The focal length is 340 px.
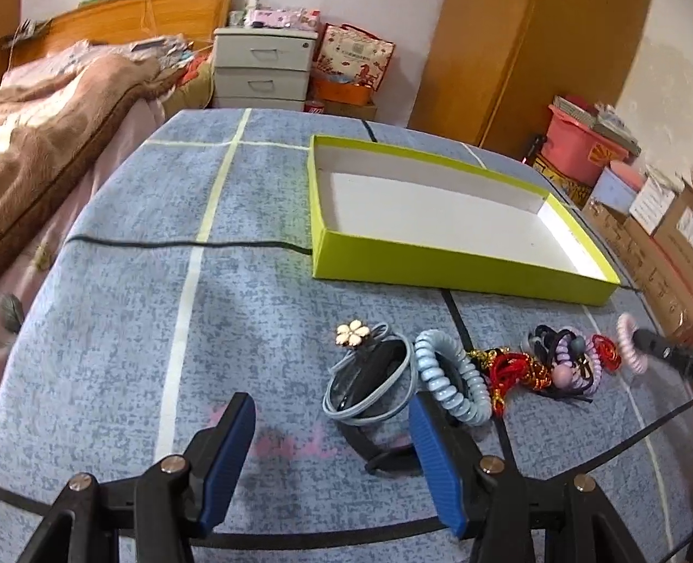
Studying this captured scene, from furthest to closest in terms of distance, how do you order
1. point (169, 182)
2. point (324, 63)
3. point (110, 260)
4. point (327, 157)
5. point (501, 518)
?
point (324, 63) → point (327, 157) → point (169, 182) → point (110, 260) → point (501, 518)

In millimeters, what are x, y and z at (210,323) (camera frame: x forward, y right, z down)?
(154, -67, 20)

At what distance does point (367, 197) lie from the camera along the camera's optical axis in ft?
0.888

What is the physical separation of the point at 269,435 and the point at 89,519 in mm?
86

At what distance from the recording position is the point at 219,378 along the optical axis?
0.444 ft

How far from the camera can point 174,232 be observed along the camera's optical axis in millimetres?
195

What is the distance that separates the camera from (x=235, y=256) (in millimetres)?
189

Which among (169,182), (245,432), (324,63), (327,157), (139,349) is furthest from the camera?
(324,63)

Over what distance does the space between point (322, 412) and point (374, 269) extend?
0.087 meters

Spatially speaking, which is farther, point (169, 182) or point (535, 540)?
point (169, 182)

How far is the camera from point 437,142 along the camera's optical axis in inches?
16.75

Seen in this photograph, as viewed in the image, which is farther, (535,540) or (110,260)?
(110,260)

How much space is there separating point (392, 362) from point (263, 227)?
0.123 meters

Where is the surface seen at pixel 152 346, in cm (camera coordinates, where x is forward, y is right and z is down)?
(13.6, -9.1, 2.9)

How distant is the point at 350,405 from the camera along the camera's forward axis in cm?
13.2

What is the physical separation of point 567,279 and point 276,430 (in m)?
0.226

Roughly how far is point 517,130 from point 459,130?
25.0 cm

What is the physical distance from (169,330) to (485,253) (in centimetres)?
23.0

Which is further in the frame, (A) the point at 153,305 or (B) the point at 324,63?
(B) the point at 324,63

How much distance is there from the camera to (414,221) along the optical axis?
0.855 ft

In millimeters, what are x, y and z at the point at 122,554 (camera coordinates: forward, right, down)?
(70, -82, 98)

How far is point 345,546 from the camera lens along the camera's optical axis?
3.75 inches

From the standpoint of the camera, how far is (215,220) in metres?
0.211
